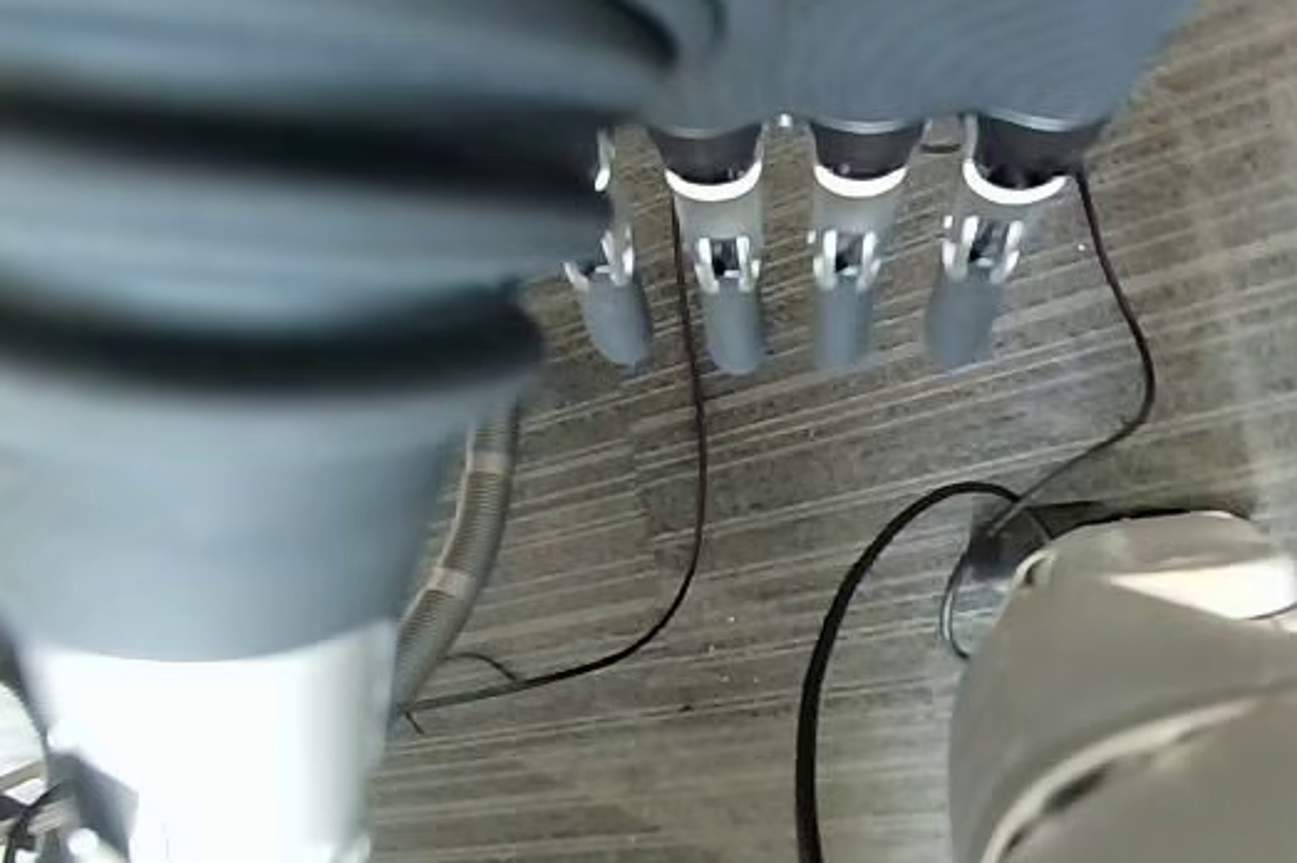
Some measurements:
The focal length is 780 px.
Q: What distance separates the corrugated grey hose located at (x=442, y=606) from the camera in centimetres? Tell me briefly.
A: The depth of the corrugated grey hose located at (x=442, y=606) is 61.3 centimetres.
